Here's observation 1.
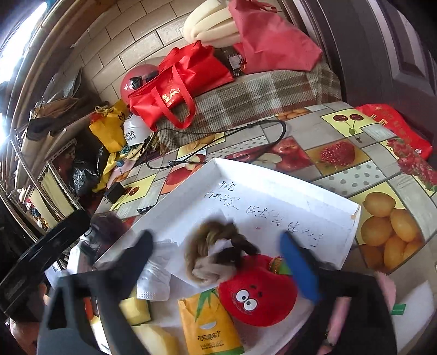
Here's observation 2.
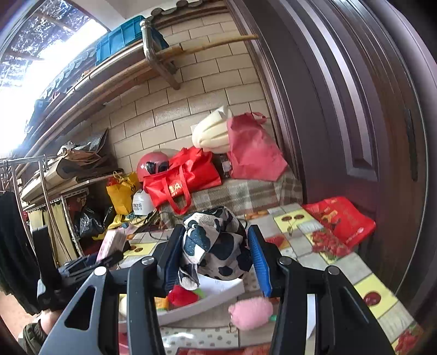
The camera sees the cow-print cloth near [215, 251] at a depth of 3.8 inches.
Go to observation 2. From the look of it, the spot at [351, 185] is 21.9 inches from the camera.
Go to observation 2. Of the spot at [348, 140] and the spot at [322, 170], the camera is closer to the spot at [348, 140].
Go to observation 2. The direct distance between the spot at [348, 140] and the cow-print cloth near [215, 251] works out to 28.3 inches.
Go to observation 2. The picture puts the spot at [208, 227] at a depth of 3.8 inches.
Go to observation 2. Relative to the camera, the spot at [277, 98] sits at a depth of 29.7 inches.
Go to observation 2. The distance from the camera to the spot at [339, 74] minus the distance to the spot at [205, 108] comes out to -25.2 inches.
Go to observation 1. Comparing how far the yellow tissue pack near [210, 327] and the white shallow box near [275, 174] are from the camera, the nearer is the yellow tissue pack.
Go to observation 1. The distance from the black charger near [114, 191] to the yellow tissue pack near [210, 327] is 18.5 inches.
